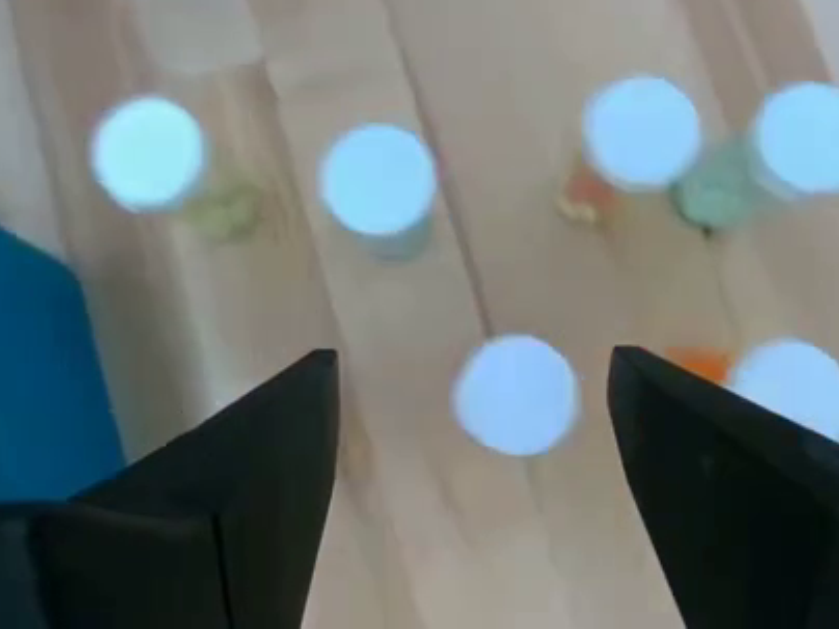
### Planning a pinch grasp on the white cap at x=513, y=391: how wide is it? Reply in plain English.
The white cap at x=513, y=391: about 27 mm.

